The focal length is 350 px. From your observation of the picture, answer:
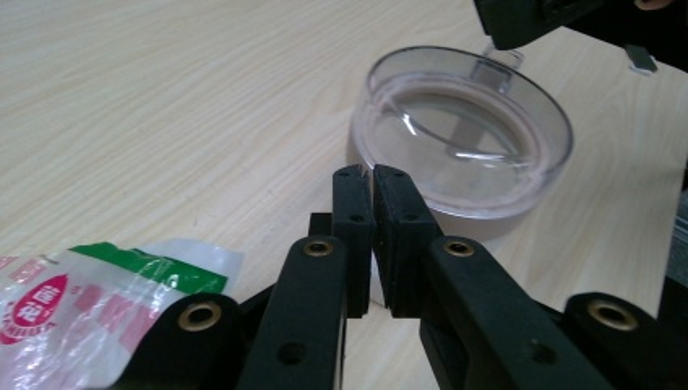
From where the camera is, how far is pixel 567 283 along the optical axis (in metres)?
0.204

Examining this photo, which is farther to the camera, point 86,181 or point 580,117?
point 580,117

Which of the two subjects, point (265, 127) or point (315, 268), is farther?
point (265, 127)

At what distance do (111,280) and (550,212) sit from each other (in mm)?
256

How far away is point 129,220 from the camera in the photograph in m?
0.206

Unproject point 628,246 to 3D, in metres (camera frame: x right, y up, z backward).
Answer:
(0.185, -0.033, -0.224)

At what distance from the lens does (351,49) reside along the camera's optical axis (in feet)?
1.113

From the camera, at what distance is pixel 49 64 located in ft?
0.951

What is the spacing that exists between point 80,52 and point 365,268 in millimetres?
351

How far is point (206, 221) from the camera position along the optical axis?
21.0 cm

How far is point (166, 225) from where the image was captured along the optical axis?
0.207m

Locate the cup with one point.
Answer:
(463,138)

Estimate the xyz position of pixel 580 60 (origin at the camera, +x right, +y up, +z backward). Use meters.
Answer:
(0.249, 0.139, -0.365)

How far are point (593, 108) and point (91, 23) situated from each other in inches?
18.67

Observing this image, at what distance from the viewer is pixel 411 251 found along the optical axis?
81 millimetres

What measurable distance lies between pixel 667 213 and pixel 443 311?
271 mm

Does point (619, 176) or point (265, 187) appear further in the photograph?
point (619, 176)

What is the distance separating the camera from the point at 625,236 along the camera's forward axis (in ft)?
0.751
